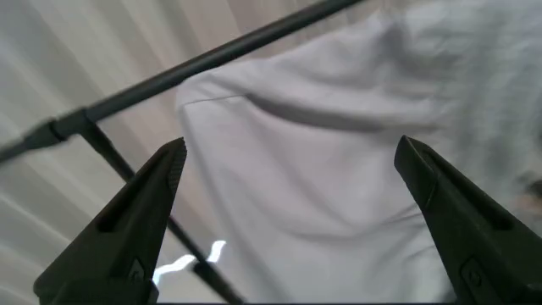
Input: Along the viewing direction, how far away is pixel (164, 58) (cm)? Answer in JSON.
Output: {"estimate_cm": 95}
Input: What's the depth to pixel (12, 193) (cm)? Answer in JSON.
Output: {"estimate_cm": 106}
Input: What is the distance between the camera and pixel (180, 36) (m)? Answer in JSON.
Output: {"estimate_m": 0.92}
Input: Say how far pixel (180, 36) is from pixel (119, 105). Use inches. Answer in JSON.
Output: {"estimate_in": 25}
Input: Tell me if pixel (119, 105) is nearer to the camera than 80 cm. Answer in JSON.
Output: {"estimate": true}
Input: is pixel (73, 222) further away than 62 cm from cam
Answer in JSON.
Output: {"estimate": true}
